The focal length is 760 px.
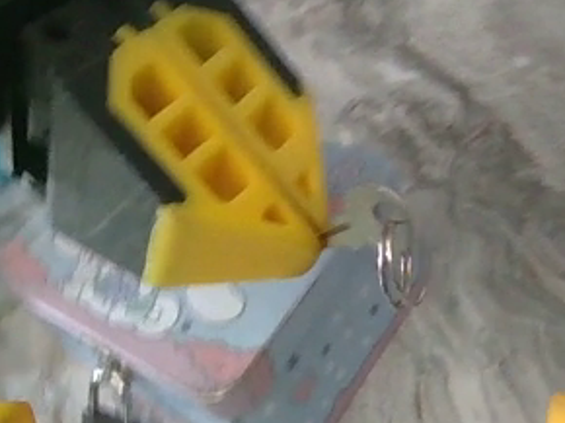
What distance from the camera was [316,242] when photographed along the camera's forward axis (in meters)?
0.17

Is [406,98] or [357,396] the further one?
[406,98]

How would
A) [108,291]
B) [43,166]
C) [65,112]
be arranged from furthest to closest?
[108,291] > [43,166] > [65,112]

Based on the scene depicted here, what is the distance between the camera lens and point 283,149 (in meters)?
0.17

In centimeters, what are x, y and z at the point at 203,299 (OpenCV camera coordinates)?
(-3.2, 3.5, 31.1)

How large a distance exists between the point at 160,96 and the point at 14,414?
0.295 feet

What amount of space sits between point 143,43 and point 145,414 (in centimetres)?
26.0

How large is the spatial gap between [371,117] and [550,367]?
20.3 centimetres

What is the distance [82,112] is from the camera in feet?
0.49

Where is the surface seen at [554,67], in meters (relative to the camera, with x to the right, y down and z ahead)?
(0.160, -0.085, 0.441)

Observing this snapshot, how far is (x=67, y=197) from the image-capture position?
0.568 feet

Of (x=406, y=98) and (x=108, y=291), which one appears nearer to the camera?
(x=108, y=291)

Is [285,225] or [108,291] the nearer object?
[285,225]

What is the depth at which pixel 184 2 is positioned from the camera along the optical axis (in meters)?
0.17

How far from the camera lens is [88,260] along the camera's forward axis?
0.36 m

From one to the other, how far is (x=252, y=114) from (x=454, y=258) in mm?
225

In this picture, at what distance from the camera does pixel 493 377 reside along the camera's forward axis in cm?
32.5

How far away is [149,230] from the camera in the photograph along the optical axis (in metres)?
0.16

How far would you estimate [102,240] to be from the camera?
0.577 feet

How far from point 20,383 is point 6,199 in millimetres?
177

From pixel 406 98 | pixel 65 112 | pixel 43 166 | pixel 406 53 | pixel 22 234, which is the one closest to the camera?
pixel 65 112

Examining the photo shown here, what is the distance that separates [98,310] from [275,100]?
0.608 ft

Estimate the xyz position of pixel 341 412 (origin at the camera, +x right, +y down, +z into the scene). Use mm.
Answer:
(26, 87, 339)
